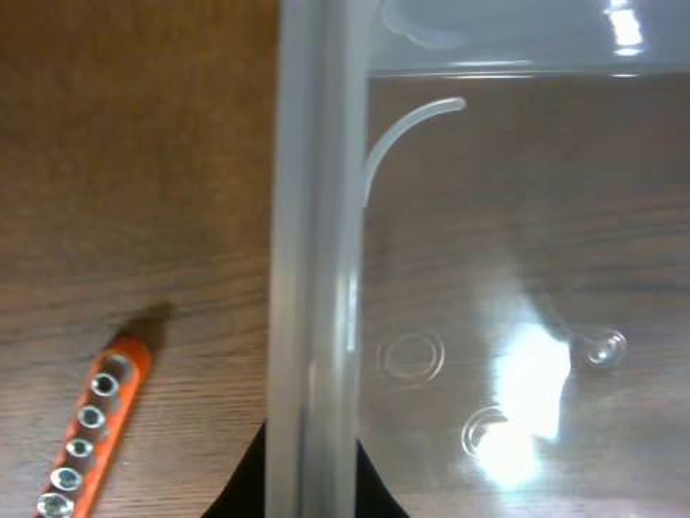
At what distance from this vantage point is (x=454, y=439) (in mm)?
173

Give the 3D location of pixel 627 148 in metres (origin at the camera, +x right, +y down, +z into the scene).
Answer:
(0.088, -0.034, 0.152)

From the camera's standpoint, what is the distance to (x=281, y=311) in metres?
0.159

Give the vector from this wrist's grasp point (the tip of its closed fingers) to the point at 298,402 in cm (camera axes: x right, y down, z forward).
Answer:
(-0.8, 1.6, 6.6)

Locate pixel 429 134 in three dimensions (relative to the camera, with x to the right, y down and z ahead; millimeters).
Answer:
(26, -39, 149)

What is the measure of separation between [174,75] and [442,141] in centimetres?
8.6

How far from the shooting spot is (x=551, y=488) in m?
0.180

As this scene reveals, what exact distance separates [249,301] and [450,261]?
0.069 m

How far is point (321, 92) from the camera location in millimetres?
144

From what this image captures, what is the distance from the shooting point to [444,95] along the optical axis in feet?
0.481

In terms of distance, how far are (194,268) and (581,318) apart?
132 mm

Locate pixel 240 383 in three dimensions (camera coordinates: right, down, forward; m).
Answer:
(-0.037, 0.044, 0.164)

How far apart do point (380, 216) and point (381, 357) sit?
0.049 meters

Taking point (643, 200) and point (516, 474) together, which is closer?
point (643, 200)

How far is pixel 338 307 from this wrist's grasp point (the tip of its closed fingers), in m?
0.067

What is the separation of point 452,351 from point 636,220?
7.3 centimetres

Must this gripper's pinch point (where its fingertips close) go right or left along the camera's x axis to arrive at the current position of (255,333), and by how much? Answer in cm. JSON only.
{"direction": "left", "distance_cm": 2.3}

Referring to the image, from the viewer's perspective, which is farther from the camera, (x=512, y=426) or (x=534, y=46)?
(x=512, y=426)

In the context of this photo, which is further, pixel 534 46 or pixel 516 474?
pixel 516 474

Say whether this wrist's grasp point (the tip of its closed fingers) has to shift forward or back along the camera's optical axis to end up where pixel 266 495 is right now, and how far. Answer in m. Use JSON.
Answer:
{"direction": "back", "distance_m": 0.035}

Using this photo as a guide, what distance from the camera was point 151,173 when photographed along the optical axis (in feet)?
0.480

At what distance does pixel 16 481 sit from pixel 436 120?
0.203 metres

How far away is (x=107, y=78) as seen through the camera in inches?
5.49

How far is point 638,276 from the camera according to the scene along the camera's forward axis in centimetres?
16.2

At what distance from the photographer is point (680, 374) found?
0.561 feet
